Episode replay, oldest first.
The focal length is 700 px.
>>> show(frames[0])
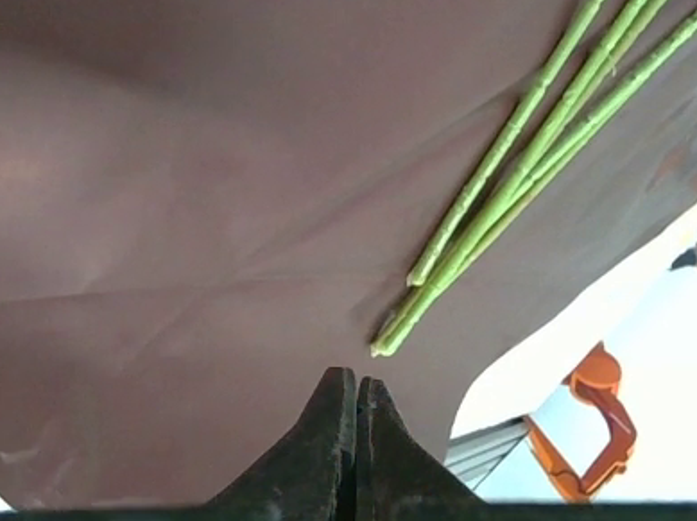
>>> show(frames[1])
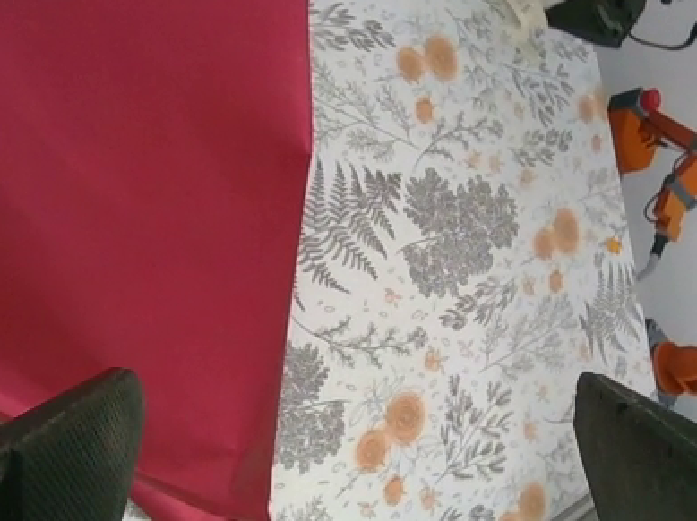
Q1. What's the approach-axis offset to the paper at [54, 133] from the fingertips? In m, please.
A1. 0.200 m

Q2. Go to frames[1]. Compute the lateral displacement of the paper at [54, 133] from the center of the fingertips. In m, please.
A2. 0.149 m left

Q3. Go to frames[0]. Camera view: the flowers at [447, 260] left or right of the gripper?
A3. right

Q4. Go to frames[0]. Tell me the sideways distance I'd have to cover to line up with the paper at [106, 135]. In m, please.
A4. 0.050 m left

